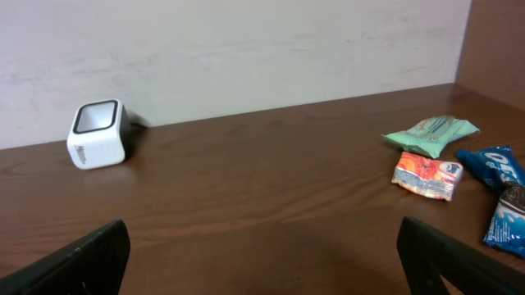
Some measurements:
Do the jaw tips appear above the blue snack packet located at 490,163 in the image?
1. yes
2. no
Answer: 2.
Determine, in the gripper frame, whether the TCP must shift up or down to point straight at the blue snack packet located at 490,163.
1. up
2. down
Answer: 2.
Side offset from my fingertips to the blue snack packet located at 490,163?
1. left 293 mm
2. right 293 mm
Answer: 2.
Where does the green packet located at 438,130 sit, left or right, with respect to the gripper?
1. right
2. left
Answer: 1.
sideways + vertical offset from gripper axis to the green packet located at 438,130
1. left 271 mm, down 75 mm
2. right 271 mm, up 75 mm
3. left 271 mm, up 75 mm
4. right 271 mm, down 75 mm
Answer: 4.
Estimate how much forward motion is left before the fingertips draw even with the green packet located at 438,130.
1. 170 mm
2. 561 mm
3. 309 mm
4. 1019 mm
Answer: 3.
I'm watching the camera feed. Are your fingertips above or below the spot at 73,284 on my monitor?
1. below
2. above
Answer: 2.
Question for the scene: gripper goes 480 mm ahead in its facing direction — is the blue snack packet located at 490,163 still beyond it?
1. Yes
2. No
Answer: 2.
